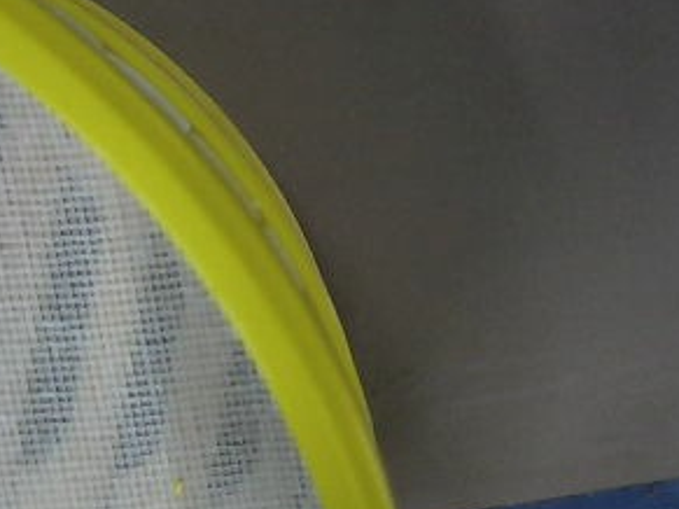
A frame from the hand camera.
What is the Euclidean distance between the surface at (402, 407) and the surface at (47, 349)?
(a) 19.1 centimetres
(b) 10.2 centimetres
(b) 10.2 centimetres
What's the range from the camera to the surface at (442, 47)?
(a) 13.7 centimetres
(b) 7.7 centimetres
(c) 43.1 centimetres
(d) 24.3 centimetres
(d) 24.3 centimetres
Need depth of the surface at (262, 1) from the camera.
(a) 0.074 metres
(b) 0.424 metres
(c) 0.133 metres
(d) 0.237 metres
(d) 0.237 metres
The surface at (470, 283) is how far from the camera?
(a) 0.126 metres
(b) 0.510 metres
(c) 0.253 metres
(c) 0.253 metres
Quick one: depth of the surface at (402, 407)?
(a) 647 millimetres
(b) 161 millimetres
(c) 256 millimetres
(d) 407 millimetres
(c) 256 millimetres
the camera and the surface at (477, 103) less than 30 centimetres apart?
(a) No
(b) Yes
(b) Yes
